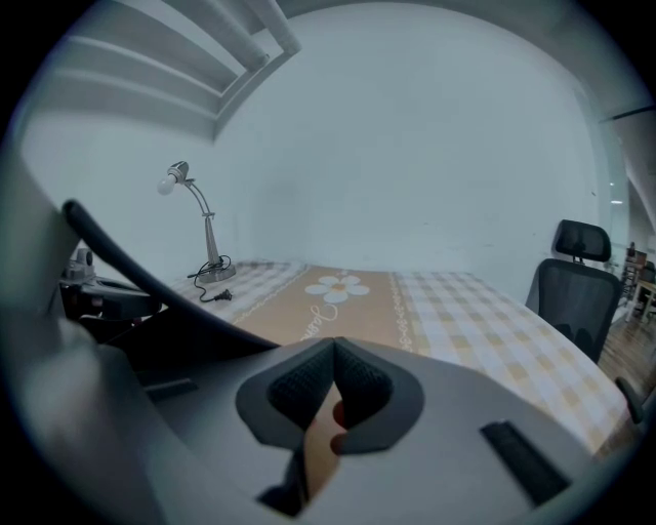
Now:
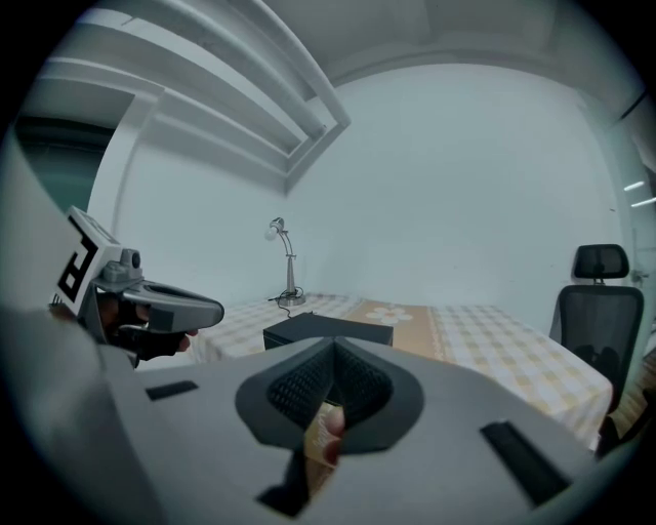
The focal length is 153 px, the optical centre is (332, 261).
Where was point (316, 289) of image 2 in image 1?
[249, 257]
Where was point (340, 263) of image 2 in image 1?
[278, 220]
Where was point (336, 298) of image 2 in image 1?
[274, 267]
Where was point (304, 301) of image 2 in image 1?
[233, 274]
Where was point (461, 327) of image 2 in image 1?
[438, 306]
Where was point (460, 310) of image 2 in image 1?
[431, 277]
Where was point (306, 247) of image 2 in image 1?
[237, 204]
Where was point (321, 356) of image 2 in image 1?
on the gripper
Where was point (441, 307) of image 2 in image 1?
[406, 273]
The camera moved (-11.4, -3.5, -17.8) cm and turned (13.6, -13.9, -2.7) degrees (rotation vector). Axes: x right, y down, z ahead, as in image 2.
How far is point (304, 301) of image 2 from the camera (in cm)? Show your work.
Same point in image 1: (233, 274)
Lens distortion: too large to triangulate
Depth by eye ≈ 78.6 cm
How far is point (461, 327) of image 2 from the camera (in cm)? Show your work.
Same point in image 1: (438, 306)
Lens distortion: too large to triangulate
Depth by eye ≈ 38.0 cm
